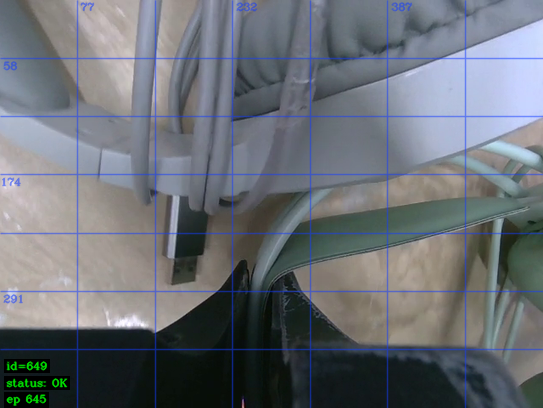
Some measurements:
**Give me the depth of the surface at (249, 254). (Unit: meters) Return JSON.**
{"estimate_m": 0.164}

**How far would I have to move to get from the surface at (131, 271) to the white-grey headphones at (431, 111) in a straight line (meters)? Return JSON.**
{"estimate_m": 0.129}

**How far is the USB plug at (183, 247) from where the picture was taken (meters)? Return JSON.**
{"estimate_m": 0.146}

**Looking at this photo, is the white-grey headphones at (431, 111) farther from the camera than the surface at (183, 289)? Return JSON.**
{"estimate": false}

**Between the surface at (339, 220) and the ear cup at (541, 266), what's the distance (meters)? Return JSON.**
{"estimate_m": 0.101}

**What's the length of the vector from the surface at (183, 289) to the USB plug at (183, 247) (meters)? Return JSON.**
{"estimate_m": 0.024}

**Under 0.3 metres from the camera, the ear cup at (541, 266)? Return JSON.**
{"estimate": true}

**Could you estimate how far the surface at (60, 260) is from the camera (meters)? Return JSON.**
{"estimate_m": 0.145}

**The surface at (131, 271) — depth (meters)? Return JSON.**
{"estimate_m": 0.152}

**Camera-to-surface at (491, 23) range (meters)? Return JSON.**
{"estimate_m": 0.069}

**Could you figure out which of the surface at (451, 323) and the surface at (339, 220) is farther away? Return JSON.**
{"estimate": "surface at (451, 323)"}

